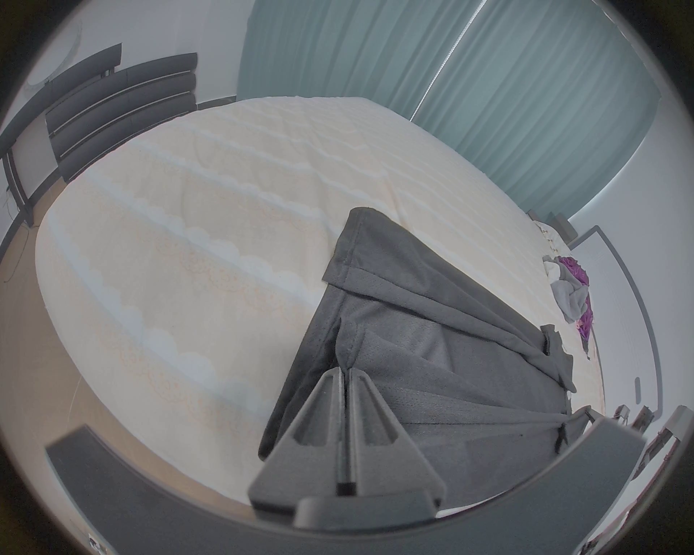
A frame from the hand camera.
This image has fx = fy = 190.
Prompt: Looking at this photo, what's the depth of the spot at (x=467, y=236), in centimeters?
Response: 29.2 centimeters

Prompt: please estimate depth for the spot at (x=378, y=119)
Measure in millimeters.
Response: 564 millimeters

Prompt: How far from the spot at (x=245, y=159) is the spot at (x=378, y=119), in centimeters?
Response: 62.8 centimeters

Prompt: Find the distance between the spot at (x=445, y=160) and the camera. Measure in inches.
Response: 22.3 inches

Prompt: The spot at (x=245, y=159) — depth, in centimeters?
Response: 19.2 centimeters

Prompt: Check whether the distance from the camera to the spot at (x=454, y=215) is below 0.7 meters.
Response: Yes

